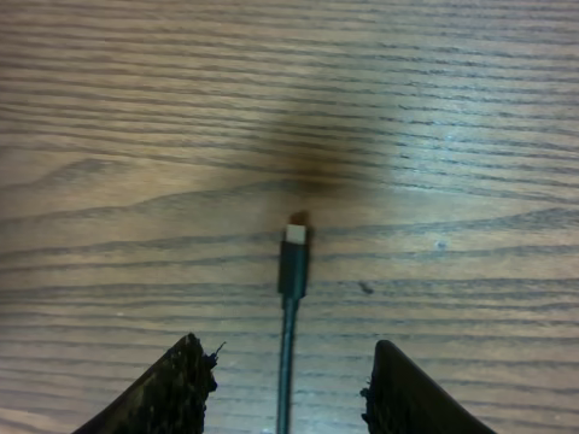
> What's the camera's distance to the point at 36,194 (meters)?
0.168 meters
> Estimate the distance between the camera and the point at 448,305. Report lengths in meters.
0.146 meters
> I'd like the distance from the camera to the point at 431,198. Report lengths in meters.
0.143 meters
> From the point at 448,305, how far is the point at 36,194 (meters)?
0.175 meters
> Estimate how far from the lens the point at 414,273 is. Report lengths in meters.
0.147 meters
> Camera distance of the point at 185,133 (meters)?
0.155 meters
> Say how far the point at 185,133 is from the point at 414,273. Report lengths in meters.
0.104 meters
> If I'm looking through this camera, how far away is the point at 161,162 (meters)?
0.158 meters
